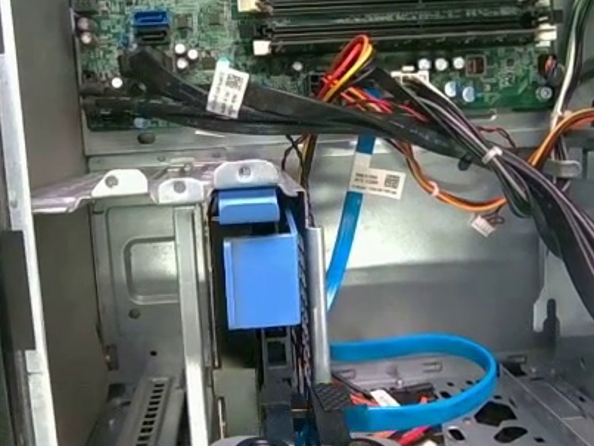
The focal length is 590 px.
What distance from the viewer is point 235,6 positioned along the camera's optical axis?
0.936 ft

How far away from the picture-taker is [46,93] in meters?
0.227

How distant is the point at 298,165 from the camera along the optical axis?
25.8 cm

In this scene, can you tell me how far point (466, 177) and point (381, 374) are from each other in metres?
0.120

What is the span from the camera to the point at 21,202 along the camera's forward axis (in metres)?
0.145

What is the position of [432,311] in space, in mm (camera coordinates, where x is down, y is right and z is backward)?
(50, 77, -343)

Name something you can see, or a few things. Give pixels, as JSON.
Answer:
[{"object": "data cable", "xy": [422, 345]}]

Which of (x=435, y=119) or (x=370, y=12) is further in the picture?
(x=370, y=12)

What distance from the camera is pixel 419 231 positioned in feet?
1.096

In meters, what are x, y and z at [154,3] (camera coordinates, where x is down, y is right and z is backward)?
(-0.109, -0.071, -0.281)

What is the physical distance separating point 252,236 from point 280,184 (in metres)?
0.017

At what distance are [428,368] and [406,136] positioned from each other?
0.158m

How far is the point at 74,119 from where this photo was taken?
274mm

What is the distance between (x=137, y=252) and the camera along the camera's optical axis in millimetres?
314

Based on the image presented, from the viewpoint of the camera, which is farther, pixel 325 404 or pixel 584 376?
pixel 584 376

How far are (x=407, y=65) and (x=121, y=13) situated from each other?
0.145 metres

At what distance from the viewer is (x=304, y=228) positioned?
0.580 ft

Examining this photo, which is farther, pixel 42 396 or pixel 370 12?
pixel 370 12
